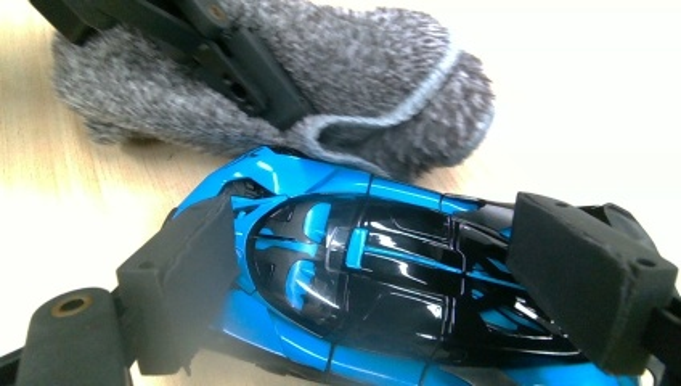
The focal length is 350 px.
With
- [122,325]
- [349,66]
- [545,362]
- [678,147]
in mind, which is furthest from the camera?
[678,147]

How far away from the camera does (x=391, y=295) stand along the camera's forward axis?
0.086 m

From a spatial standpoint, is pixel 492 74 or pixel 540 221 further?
pixel 492 74

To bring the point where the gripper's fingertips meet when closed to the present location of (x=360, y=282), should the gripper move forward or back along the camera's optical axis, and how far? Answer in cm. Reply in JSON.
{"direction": "back", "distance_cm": 2.5}

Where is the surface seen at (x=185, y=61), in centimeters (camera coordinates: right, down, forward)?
(-4.6, -3.9, 10.4)

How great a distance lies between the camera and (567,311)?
71 mm

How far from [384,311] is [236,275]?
38 millimetres

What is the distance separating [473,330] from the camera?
8.3 cm

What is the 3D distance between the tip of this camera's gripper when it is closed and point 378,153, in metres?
0.021

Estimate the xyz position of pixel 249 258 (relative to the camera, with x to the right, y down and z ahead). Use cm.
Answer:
(-2.3, 1.7, 9.0)

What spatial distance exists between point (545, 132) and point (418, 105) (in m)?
0.091

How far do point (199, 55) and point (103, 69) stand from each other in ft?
0.127

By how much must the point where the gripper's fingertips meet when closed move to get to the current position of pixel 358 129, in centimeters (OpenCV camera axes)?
(-0.3, -2.7, 0.1)

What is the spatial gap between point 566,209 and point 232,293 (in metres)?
0.081

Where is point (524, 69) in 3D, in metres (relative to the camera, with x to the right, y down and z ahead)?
(0.097, -0.065, 0.183)

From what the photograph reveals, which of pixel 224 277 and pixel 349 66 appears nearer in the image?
pixel 224 277

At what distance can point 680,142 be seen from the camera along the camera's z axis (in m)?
0.166

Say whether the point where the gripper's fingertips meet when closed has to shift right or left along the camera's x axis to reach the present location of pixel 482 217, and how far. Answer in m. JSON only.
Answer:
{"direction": "right", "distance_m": 0.030}

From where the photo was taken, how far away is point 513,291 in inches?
3.40

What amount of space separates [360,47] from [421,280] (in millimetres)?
71

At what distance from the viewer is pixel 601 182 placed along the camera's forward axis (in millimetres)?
152

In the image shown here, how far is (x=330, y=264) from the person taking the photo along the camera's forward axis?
0.089 metres

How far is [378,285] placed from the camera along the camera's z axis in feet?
0.285

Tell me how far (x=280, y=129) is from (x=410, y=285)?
0.064m

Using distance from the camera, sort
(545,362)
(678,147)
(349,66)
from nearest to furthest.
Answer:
(545,362)
(349,66)
(678,147)

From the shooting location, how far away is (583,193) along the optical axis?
149 mm
